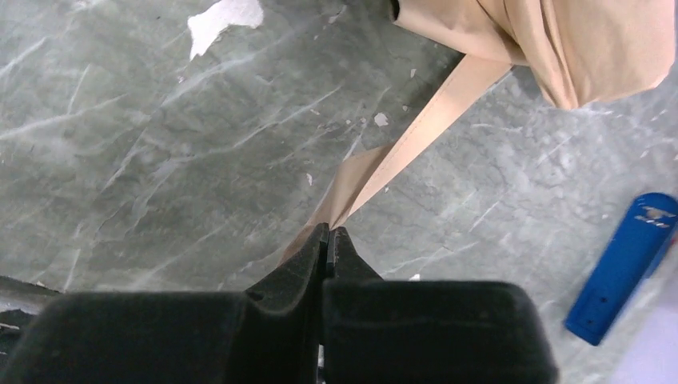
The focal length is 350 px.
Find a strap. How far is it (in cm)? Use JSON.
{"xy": [370, 168], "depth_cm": 17.7}
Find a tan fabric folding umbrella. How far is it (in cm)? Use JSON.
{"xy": [594, 46], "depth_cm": 15.8}
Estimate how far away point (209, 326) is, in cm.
3.1
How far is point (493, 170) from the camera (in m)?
0.225
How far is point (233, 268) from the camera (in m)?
0.161
